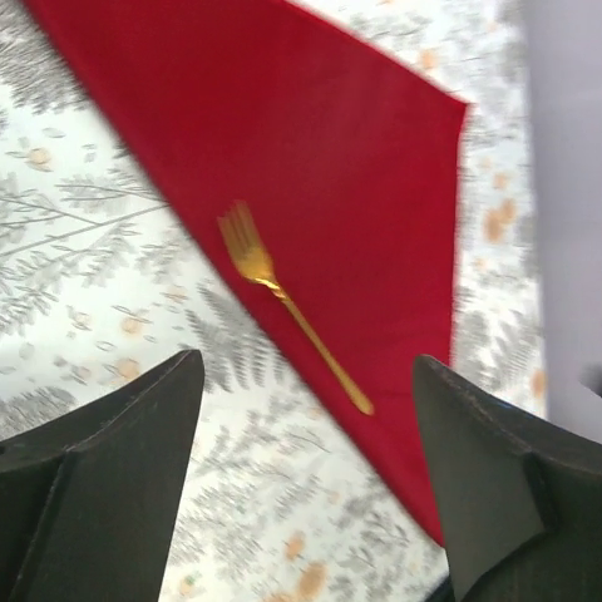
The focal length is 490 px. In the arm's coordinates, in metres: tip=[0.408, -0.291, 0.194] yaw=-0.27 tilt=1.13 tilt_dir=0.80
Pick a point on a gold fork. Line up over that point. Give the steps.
Gold fork: at (251, 257)
Spot straight below the gripper: (96, 347)
Offset right in the image ~ 0.097 m
Offset up in the image ~ 0.056 m
Image right, in the arm's axes = (cos(yaw), sin(yaw)) = (cos(-0.27), sin(-0.27)) = (0.964, -0.267)
Image up, in the arm's axes = (-sin(yaw), cos(yaw)) = (0.267, 0.964)
Move = offset right * image right + offset up * image up = 0.097 * (0.964, -0.267) + 0.056 * (0.267, 0.964) = (0.108, 0.028) m
New position = tip + move = (0.408, -0.291) + (0.108, 0.028) = (0.516, -0.263) m
Length of the move = sqrt(0.108**2 + 0.028**2) = 0.112 m
Already lined up (within 0.02 m)? 0.112 >= 0.02, so no
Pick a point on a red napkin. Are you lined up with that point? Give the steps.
Red napkin: at (248, 100)
Spot straight below the gripper: (96, 347)
Offset right in the image ~ 0.089 m
Offset up in the image ~ 0.158 m
Image right, in the arm's axes = (cos(yaw), sin(yaw)) = (cos(-0.27), sin(-0.27)) = (0.964, -0.267)
Image up, in the arm's axes = (-sin(yaw), cos(yaw)) = (0.267, 0.964)
Move = offset right * image right + offset up * image up = 0.089 * (0.964, -0.267) + 0.158 * (0.267, 0.964) = (0.128, 0.129) m
New position = tip + move = (0.408, -0.291) + (0.128, 0.129) = (0.536, -0.162) m
Length of the move = sqrt(0.128**2 + 0.129**2) = 0.182 m
Lined up (within 0.02 m)? 0.182 >= 0.02, so no
